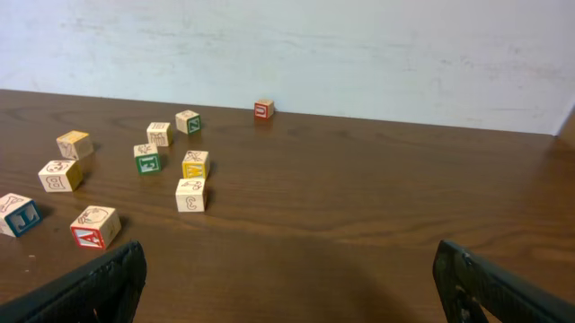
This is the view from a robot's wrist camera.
**Question:** From the camera's view, which of right or left makes the statement 'the blue-printed cube @ (x=21, y=216) lies to the ___ of the green-printed cube @ (x=146, y=155)' untrue?
1. right 2. left
**Answer:** 1

**Question:** If this photo were turned upside down, would the green-printed cube @ (x=146, y=155) show up to the left or right of the blue-printed cube @ (x=21, y=216)?
1. right 2. left
**Answer:** 2

**Question:** If the left half of the photo were blacked out, could you still see the whitish block @ (x=96, y=227)?
1. yes 2. no
**Answer:** 2

**Question:** Counting pixel rows from the top of the image, which of the green-printed cube @ (x=146, y=155) or the whitish block @ (x=96, y=227) has the higher row index?
1. the whitish block 2. the green-printed cube
**Answer:** 1

